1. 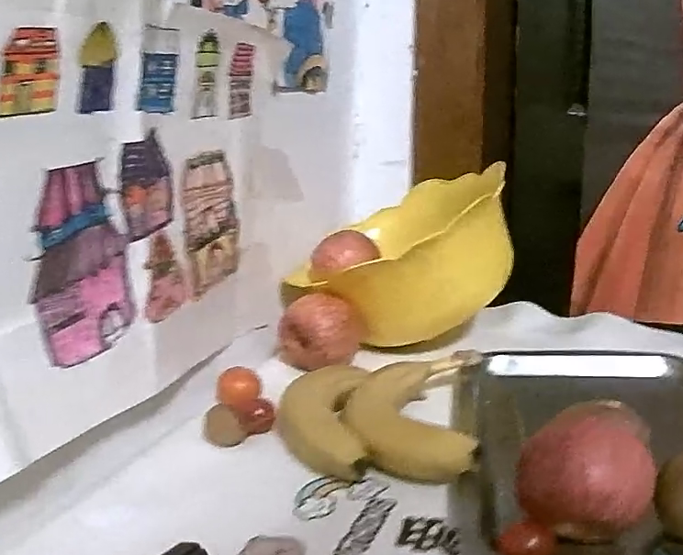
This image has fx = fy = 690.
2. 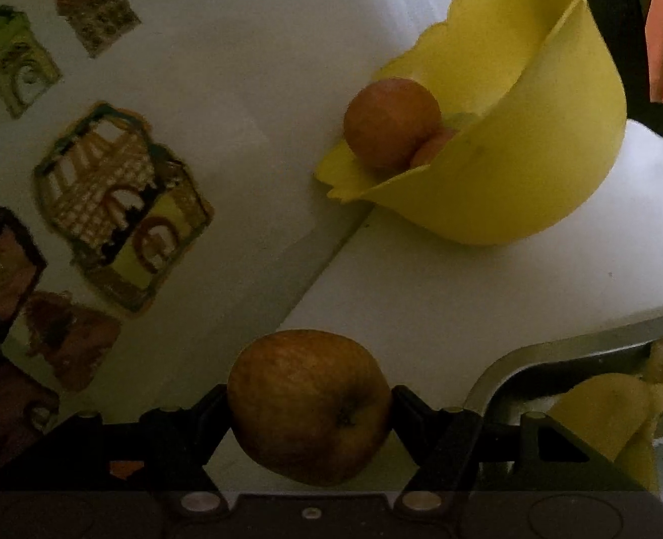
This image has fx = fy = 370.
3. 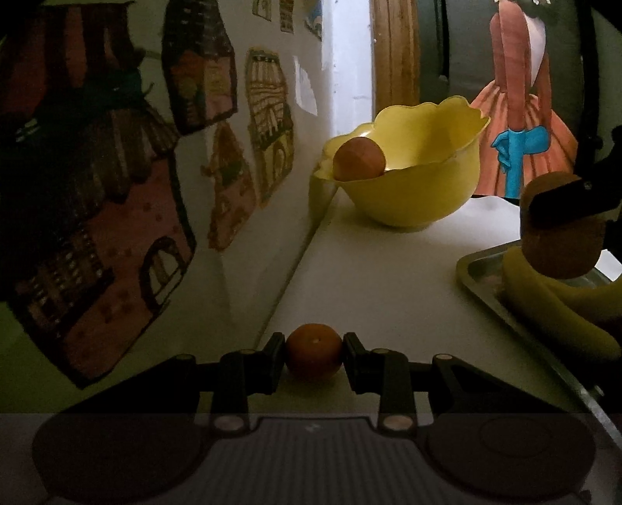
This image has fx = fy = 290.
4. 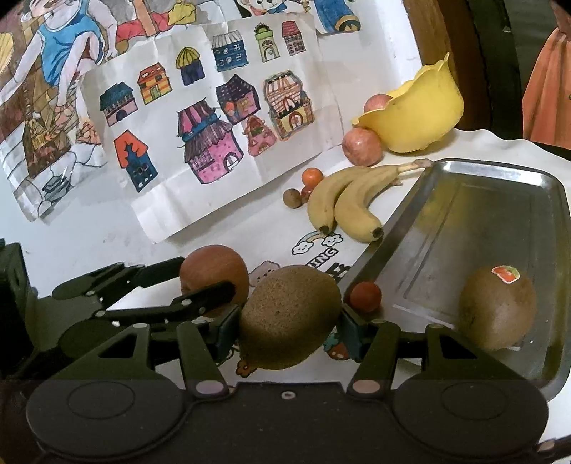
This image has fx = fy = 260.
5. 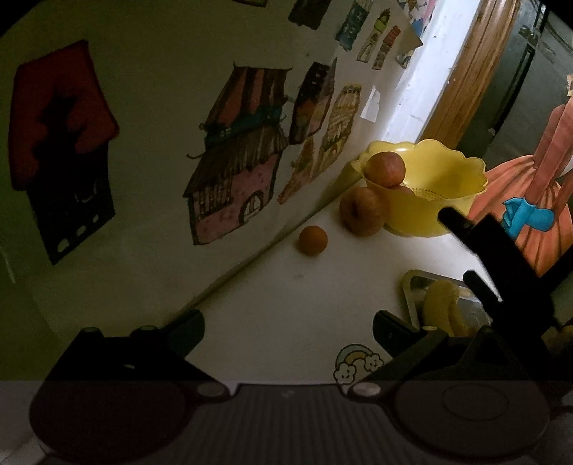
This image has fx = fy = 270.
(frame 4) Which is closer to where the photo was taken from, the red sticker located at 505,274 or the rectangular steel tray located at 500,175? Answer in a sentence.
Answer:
Of the red sticker located at 505,274 and the rectangular steel tray located at 500,175, the one in front from the camera's view is the red sticker.
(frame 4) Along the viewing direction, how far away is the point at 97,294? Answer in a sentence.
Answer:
From the look of it, the point at 97,294 is 17.0 cm from the camera.
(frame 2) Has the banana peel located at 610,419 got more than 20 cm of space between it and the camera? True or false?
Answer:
False.
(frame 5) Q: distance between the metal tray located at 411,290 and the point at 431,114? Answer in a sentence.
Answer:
The Euclidean distance from the metal tray located at 411,290 to the point at 431,114 measures 37.0 cm.
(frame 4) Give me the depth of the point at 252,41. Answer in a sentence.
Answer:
Seen from the camera, the point at 252,41 lies at a depth of 30.5 cm.
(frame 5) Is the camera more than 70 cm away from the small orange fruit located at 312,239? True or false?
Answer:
False.
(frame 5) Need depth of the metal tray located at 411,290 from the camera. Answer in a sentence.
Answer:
The camera is separated from the metal tray located at 411,290 by 31.3 cm.
